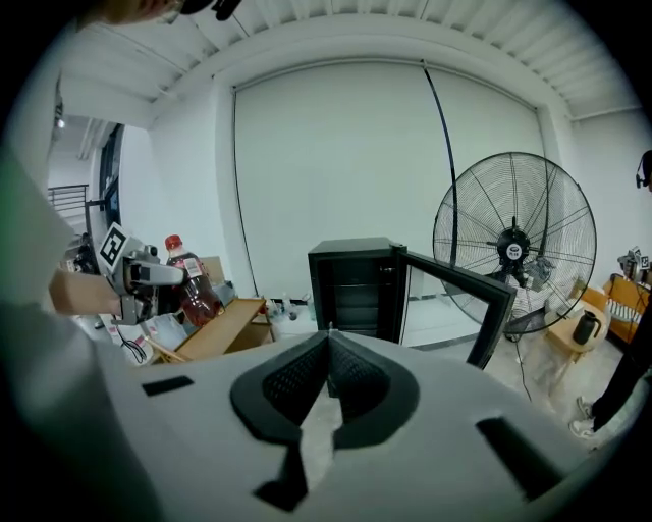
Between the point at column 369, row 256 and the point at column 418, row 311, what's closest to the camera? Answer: The point at column 369, row 256
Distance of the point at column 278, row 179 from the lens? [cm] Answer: About 111.6 centimeters
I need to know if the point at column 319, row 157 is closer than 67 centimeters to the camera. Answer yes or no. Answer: No
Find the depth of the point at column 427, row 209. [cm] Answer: About 102.0 centimeters
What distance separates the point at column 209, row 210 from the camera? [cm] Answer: About 103.0 centimeters
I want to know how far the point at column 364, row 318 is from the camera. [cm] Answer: About 100.6 centimeters
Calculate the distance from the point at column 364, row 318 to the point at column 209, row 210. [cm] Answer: About 144.8 centimeters
